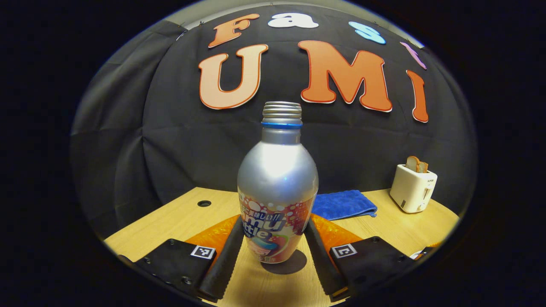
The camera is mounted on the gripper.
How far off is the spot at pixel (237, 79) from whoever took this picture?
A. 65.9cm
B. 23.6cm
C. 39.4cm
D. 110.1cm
C
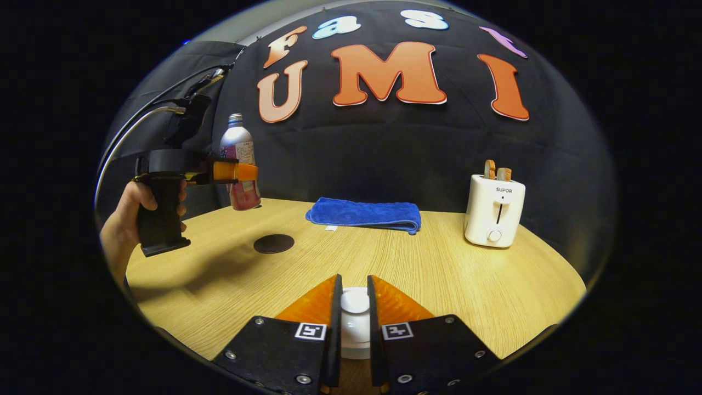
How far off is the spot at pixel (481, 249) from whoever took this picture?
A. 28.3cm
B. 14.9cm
A
